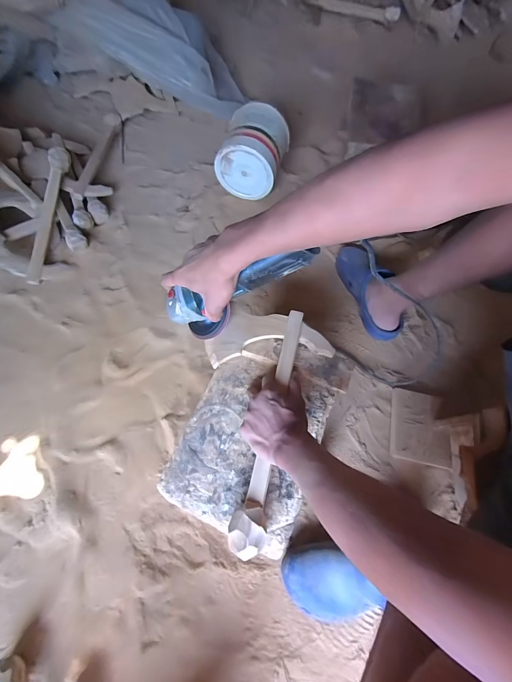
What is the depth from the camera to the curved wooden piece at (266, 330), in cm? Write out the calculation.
Edge pixels: (205, 350), (326, 339)
Physical size across the view: about 21.9 cm
Size in pixels = sqrt((326 - 205)^2 + (350 - 339)^2) = 121 px
Focal length: about 300 px
Depth = focal length * physical size / size in pixels = 300 * 21.9 / 121 = 54.3 cm
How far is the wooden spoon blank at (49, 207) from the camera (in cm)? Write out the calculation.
Edge pixels: (61, 147), (37, 284)
Physical size across the view: about 37.5 cm
Size in pixels = sqrt((61 - 37)^2 + (284 - 147)^2) = 139 px
Depth = focal length * physical size / size in pixels = 300 * 37.5 / 139 = 80.9 cm
